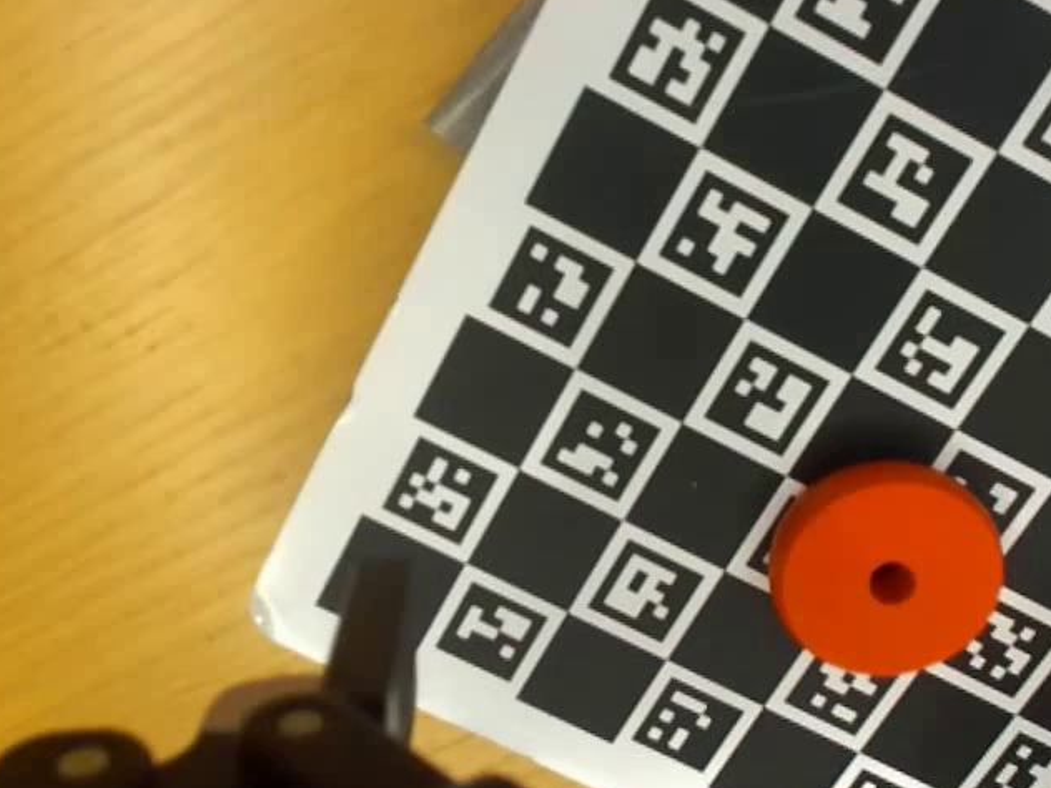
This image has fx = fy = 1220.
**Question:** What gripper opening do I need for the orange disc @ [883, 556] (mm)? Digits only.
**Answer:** 37

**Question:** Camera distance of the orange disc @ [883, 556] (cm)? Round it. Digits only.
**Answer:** 20

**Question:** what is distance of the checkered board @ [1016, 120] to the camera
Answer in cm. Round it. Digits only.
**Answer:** 18

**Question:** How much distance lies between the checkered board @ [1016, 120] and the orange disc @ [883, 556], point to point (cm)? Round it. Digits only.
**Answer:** 7

